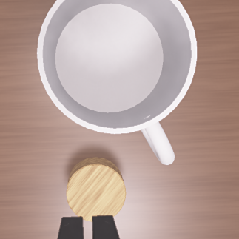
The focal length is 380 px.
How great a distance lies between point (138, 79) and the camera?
0.30 meters

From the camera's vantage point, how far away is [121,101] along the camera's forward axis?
0.987 feet

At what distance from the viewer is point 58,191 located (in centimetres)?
31.1

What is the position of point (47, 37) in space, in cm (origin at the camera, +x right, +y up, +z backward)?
(-4.3, 5.0, -22.4)

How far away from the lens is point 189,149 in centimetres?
31.5

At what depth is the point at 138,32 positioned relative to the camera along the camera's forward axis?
0.968ft

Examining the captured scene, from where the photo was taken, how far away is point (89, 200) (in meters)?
0.29

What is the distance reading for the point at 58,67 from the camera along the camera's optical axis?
11.55 inches

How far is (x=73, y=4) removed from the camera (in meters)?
0.24

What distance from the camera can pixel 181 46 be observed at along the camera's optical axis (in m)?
0.24

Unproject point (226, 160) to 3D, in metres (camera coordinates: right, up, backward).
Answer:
(0.088, -0.034, -0.319)

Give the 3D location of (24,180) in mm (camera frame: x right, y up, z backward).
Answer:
(-79, -50, -307)
